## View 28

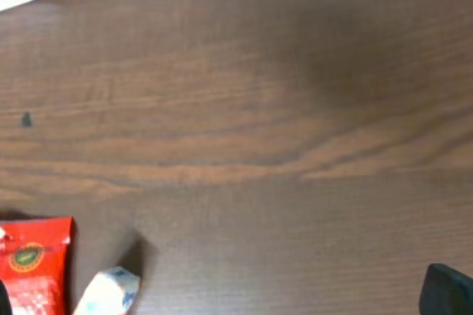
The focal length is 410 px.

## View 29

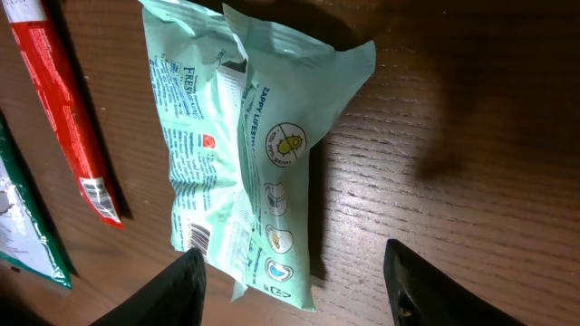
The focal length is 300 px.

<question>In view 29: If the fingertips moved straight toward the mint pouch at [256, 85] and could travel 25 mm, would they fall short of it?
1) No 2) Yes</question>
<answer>2) Yes</answer>
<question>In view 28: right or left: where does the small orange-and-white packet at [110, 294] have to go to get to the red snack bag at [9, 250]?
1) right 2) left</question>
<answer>2) left</answer>
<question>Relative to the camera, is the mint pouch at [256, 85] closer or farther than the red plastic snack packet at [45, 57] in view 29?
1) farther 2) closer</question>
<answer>2) closer</answer>
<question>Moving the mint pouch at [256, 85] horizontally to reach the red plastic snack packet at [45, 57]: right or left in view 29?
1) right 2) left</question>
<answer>2) left</answer>
